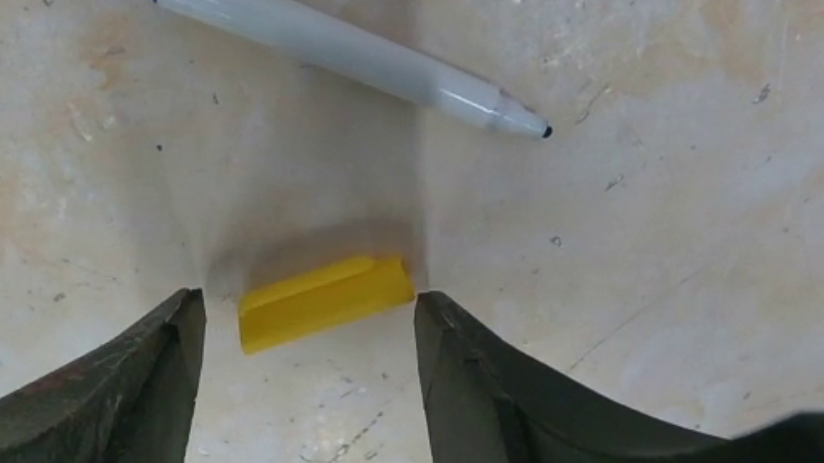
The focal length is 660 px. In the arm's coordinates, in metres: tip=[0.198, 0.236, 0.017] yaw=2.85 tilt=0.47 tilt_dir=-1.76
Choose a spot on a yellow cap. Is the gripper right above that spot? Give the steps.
Yellow cap: at (353, 290)
Where the gripper would land: (312, 309)
Gap right in the picture: about 0.009 m
Gap up in the picture: about 0.005 m
Picture right, in the arm's axes = (cos(yaw), sin(yaw)) = (cos(2.85), sin(2.85)) = (-0.958, 0.287)
Picture up, in the arm's axes = (-sin(yaw), cos(yaw)) = (-0.287, -0.958)
Move = gap right * picture right + gap up * picture up = 0.009 * (-0.958, 0.287) + 0.005 * (-0.287, -0.958) = (-0.010, -0.002) m
Target = tip + move = (0.198, 0.236) + (-0.010, -0.002) = (0.188, 0.234) m
Length of the move = sqrt((-0.010)^2 + (-0.002)^2) = 0.010 m
Lined up (within 0.02 m)? 0.010 < 0.02, so yes
